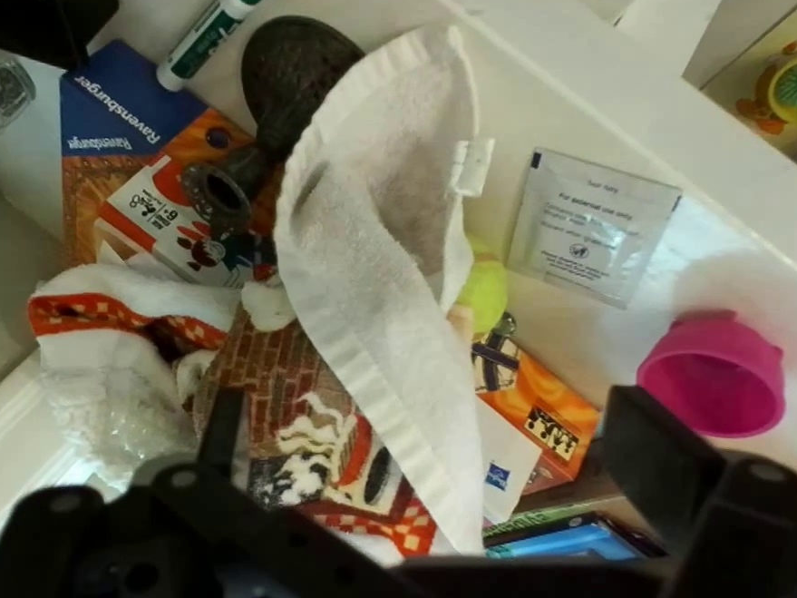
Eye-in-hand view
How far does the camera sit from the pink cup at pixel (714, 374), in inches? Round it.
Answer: From the viewpoint of this photo, the pink cup at pixel (714, 374) is 13 in away.
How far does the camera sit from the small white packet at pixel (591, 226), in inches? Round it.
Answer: From the viewpoint of this photo, the small white packet at pixel (591, 226) is 12 in away.
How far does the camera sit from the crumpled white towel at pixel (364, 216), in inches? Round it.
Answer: From the viewpoint of this photo, the crumpled white towel at pixel (364, 216) is 11 in away.
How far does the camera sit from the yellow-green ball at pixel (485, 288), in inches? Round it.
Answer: From the viewpoint of this photo, the yellow-green ball at pixel (485, 288) is 13 in away.
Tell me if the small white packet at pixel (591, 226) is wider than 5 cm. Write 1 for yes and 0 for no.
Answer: 1
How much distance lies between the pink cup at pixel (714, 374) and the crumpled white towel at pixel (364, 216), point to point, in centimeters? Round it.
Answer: The Euclidean distance from the pink cup at pixel (714, 374) to the crumpled white towel at pixel (364, 216) measures 19 cm.
